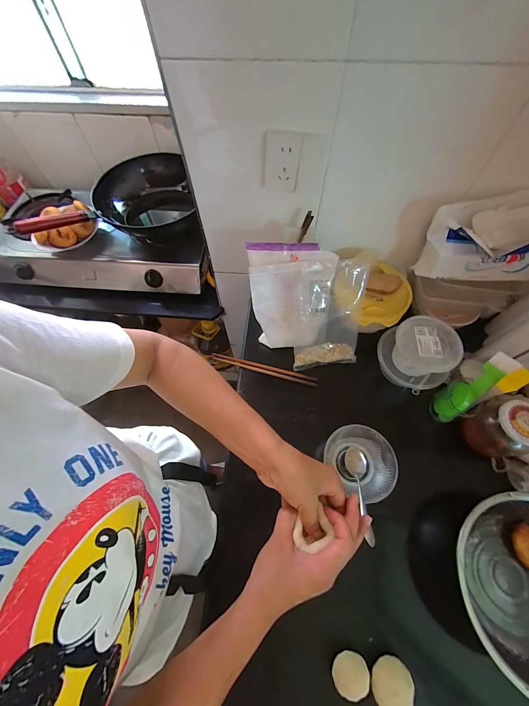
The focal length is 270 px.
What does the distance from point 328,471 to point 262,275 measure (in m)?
0.336

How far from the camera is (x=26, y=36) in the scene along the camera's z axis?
0.852 metres

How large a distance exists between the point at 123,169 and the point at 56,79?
1.726ft

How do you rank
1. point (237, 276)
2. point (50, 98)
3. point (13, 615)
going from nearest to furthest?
1. point (13, 615)
2. point (237, 276)
3. point (50, 98)

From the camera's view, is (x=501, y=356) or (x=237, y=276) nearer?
(x=501, y=356)

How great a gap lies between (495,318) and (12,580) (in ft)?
2.672

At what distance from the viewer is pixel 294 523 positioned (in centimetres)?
30.4

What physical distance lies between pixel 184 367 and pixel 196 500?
0.220 metres

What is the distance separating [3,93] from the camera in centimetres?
79.4

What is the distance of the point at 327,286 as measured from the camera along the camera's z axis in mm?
501

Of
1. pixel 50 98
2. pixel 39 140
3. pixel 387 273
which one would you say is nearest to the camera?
pixel 387 273

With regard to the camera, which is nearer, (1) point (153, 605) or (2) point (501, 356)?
(1) point (153, 605)

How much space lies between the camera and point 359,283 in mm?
499

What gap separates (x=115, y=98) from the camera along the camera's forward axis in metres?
0.807

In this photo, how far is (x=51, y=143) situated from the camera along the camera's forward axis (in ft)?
3.114

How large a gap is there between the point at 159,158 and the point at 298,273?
2.315 feet

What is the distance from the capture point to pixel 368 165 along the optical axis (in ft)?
1.720

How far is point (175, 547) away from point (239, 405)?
0.181 metres

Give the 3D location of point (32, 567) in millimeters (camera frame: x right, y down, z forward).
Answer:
(-140, 129, 162)

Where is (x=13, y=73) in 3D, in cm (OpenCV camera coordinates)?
(-90.7, -100.8, 97.5)

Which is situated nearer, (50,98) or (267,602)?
(267,602)

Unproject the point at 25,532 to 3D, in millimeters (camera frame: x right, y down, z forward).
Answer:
(-142, 107, 161)

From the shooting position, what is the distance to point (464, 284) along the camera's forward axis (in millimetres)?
526
